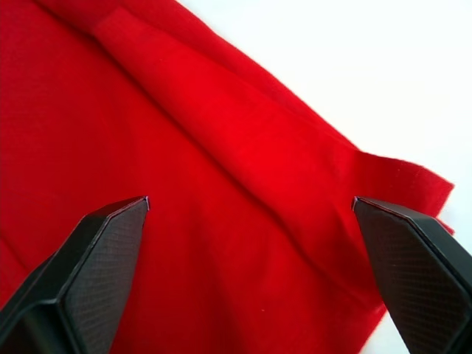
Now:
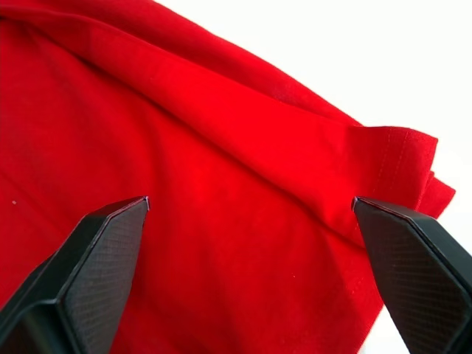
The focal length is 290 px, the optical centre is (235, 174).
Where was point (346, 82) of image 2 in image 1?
[320, 79]
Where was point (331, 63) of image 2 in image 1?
[305, 59]
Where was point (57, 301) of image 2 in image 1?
on the gripper
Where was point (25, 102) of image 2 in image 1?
out of view
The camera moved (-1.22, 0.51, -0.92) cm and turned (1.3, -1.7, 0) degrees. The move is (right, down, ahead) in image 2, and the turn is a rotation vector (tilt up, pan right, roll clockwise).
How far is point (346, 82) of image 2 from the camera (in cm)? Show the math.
Match in image 1: (320, 79)
Lens distortion: small
Corrected for the turn = (320, 79) rotated by (-1.3, 1.7, 0) degrees = (329, 85)
Disparity in x = 329 - 346 = -17 px
Pixels from centre = 329 - 235 = 94 px
Depth = (focal length * move right - pixels from centre * move ahead) / disparity = (290 * (-1.22) - 94 * (-0.92)) / (-17) = (-353.8 - (-86.48)) / (-17) = -267.32 / (-17) = 15.7 cm
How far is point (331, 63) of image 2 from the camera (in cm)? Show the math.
Match in image 1: (305, 59)
Lens distortion: small
Corrected for the turn = (305, 59) rotated by (-1.3, 1.7, 0) degrees = (314, 66)
Disparity in x = 314 - 331 = -17 px
Pixels from centre = 314 - 235 = 79 px
Depth = (focal length * move right - pixels from centre * move ahead) / disparity = (290 * (-1.22) - 79 * (-0.92)) / (-17) = (-353.8 - (-72.68)) / (-17) = -281.12 / (-17) = 16.5 cm
